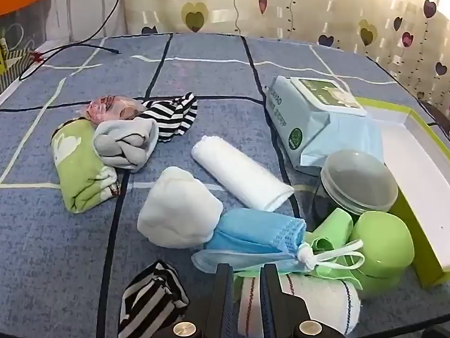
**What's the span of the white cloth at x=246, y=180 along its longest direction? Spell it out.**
ten centimetres

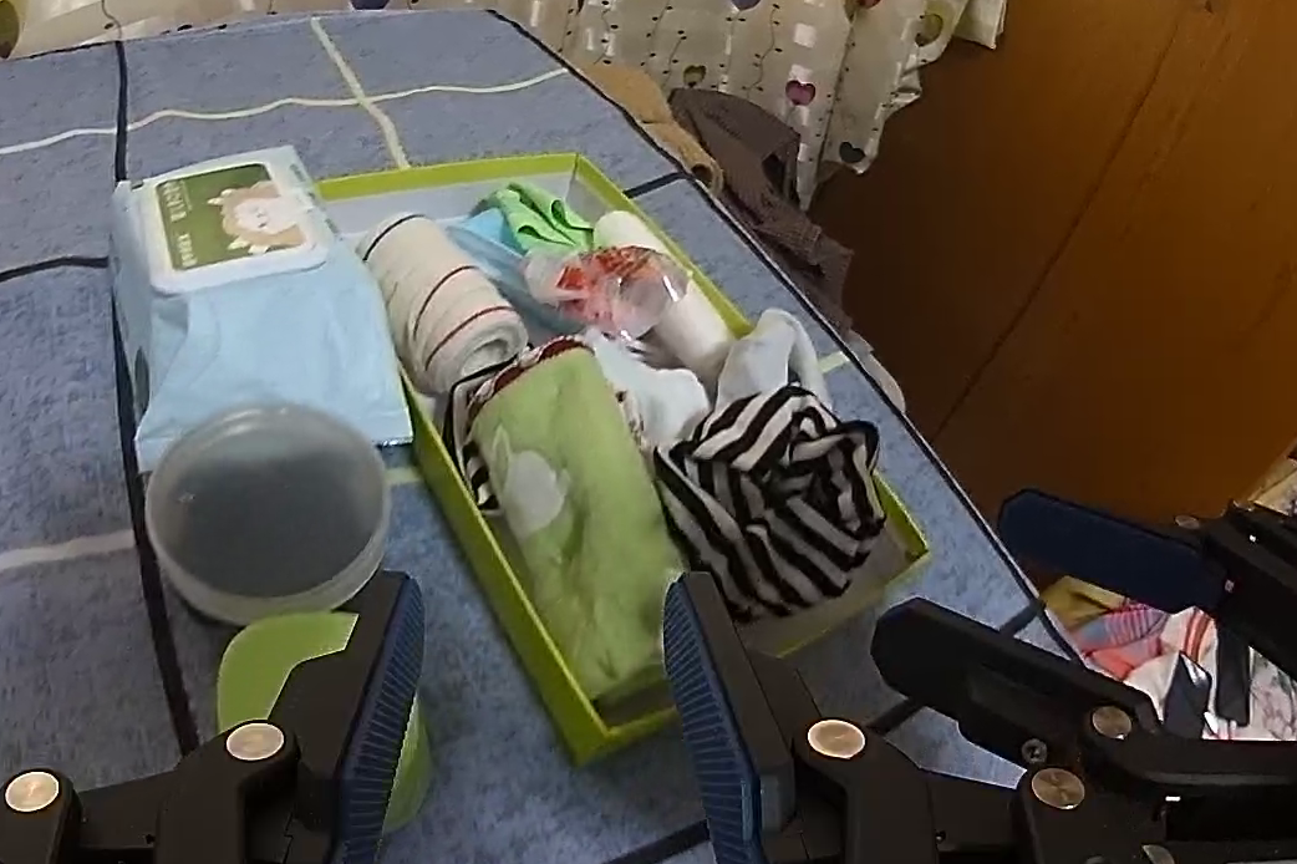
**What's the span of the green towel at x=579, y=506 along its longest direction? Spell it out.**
ten centimetres

